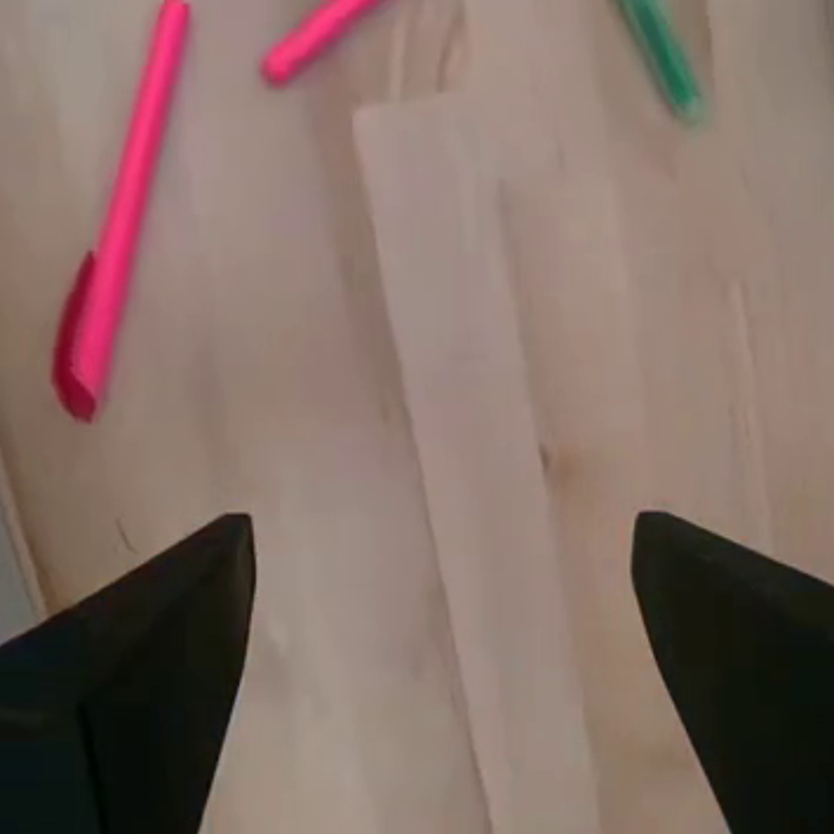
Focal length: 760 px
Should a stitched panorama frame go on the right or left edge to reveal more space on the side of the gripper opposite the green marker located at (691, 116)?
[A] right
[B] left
[B] left
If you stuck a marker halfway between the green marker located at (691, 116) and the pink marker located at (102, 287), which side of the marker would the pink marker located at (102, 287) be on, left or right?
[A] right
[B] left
[B] left
